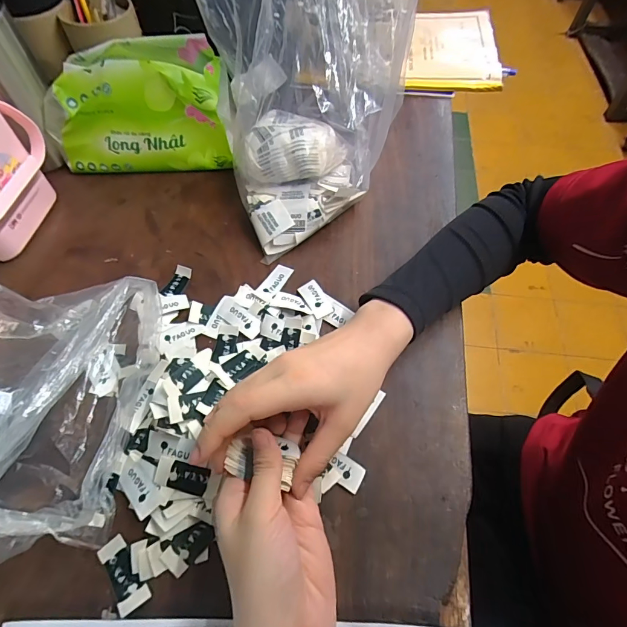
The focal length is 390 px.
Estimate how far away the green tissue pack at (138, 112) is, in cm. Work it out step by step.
Endpoints: (43, 102), (218, 102)
Physical span ≈ 20.2 cm
Apparent span = 218 − 43 = 175 px
Depth = focal length × physical span / apparent span = 390 × 20.2 / 175 = 45.0 cm
